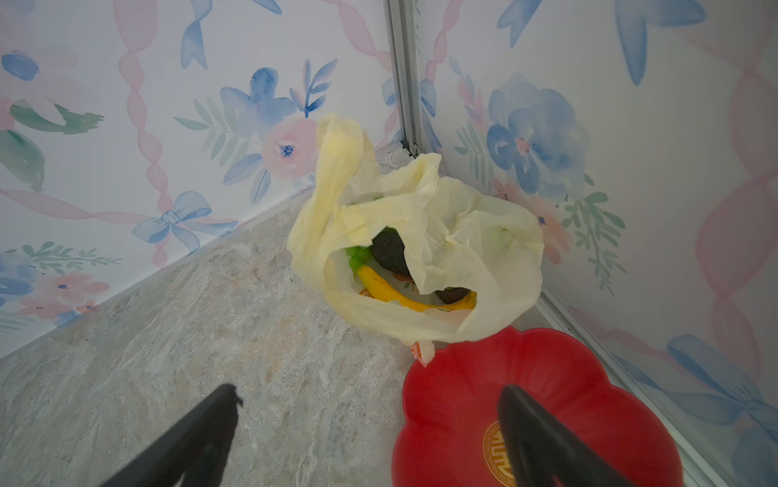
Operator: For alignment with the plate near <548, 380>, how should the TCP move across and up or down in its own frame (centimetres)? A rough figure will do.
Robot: Right by 20 centimetres / down by 19 centimetres.
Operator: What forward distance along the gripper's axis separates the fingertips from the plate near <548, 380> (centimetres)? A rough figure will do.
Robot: 16 centimetres.
